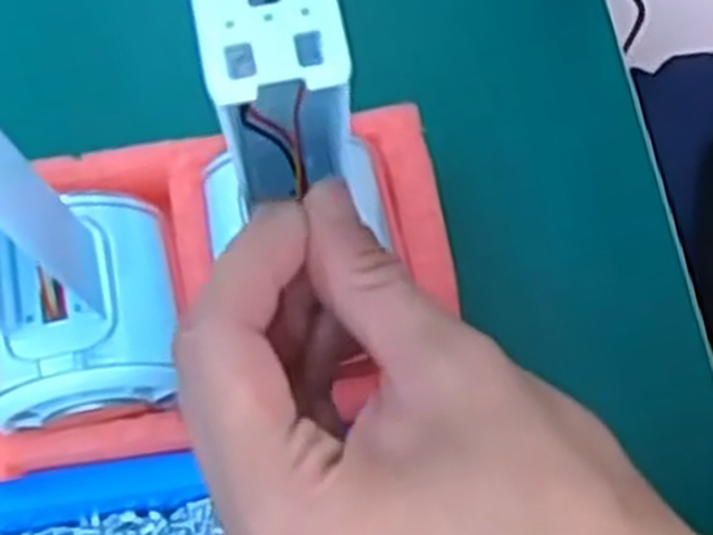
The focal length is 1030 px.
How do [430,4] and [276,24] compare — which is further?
[430,4]

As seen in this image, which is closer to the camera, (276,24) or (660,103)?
(276,24)

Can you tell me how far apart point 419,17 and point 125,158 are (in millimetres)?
178

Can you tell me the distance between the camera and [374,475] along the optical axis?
18.8cm

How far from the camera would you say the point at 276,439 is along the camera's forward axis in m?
0.19

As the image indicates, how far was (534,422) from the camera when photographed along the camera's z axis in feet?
0.65

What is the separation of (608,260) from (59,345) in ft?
0.75

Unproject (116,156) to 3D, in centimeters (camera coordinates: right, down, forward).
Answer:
(-7.3, -3.4, 31.1)

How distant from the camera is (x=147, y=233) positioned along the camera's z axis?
0.951 feet

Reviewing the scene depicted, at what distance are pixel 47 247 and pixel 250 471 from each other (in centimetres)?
7.5

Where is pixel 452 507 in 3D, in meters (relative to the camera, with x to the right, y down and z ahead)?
(0.018, 0.044, 0.188)

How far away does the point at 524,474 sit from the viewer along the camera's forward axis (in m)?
0.19

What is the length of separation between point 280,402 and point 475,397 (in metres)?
0.04

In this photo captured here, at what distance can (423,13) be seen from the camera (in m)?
0.44

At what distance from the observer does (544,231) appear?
0.41 m

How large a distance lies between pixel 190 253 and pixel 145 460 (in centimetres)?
6.1

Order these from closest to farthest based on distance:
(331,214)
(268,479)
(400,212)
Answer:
(268,479) < (331,214) < (400,212)

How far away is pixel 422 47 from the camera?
440 mm

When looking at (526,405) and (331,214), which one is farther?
(331,214)

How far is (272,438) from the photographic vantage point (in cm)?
18.7

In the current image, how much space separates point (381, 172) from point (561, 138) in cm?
15.1

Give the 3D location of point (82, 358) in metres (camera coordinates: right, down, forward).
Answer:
(-0.070, 0.023, 0.263)

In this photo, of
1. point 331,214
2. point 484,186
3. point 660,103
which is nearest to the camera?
point 331,214
